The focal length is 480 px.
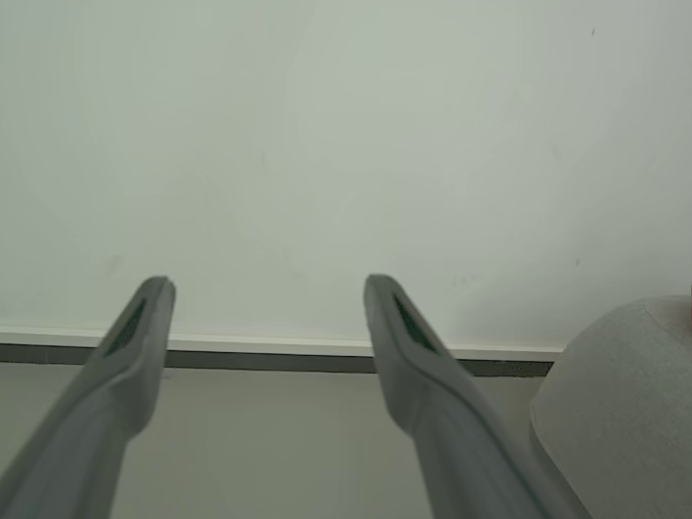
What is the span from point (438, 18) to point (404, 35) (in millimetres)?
46

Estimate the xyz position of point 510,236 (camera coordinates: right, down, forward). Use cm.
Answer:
(25.7, -3.8, 81.1)

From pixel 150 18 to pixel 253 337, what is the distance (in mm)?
497

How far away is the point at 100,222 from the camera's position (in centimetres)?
61.2

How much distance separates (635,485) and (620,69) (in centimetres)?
53.0

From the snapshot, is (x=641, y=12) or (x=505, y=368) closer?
(x=641, y=12)

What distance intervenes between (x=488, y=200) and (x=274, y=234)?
32.9 centimetres

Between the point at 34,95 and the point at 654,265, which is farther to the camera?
the point at 654,265

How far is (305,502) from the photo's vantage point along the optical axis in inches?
25.02

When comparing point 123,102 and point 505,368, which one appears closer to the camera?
point 123,102

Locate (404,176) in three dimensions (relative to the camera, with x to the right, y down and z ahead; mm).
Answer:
(81, -120, 705)

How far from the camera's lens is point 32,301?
2.098ft

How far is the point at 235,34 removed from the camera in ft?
1.80

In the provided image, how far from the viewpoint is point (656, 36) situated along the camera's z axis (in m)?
0.70

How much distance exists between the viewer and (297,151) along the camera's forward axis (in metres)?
0.64

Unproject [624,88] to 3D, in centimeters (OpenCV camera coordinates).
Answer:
(38.6, -24.0, 72.7)

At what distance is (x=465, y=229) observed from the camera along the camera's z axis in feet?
2.56

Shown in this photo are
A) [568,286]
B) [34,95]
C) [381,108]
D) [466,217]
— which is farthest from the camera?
[568,286]

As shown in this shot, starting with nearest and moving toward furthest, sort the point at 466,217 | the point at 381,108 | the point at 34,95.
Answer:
the point at 34,95
the point at 381,108
the point at 466,217

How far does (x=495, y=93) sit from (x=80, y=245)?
2.013 ft

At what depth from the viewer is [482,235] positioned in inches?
31.27

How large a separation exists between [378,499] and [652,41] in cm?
72.8

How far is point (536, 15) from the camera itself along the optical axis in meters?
0.64
